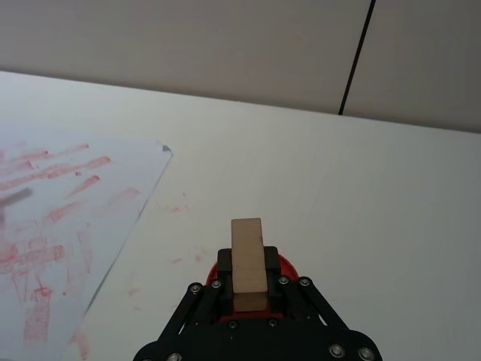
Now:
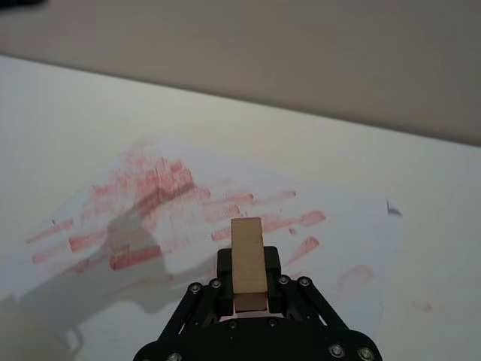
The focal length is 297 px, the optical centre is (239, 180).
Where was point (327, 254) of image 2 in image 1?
[104, 185]
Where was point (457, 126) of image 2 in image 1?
[226, 85]
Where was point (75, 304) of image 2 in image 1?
out of view
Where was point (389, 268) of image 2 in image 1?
[154, 187]
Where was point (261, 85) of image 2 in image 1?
[68, 60]
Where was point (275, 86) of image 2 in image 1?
[81, 61]
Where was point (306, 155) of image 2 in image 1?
[105, 116]
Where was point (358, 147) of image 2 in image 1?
[152, 107]
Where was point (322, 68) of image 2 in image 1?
[113, 41]
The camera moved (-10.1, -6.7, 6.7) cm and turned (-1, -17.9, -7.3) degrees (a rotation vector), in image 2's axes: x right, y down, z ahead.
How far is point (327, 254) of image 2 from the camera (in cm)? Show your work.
Match in image 1: (104, 185)
Lens distortion: small
Corrected for the turn = (104, 185) rotated by (1, 17.9, 7.3) degrees = (205, 169)
Parallax in x = 205 - 327 = -122 px
Pixels from centre = 205 - 239 = -34 px
Depth = (focal length * move right - pixels from centre * move ahead) / parallax = (297 * (-10.1) - (-34) * 6.7) / (-122) = (-2999.7 - (-227.8)) / (-122) = -2771.9 / (-122) = 22.7 cm
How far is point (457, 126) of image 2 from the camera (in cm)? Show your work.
Match in image 1: (226, 85)
Lens distortion: small
Corrected for the turn = (226, 85) rotated by (1, 17.9, 7.3) degrees = (334, 80)
Parallax in x = 334 - 457 = -123 px
Pixels from centre = 334 - 239 = 95 px
Depth = (focal length * move right - pixels from centre * move ahead) / parallax = (297 * (-10.1) - 95 * 6.7) / (-123) = (-2999.7 - 636.5) / (-123) = -3636.2 / (-123) = 29.6 cm
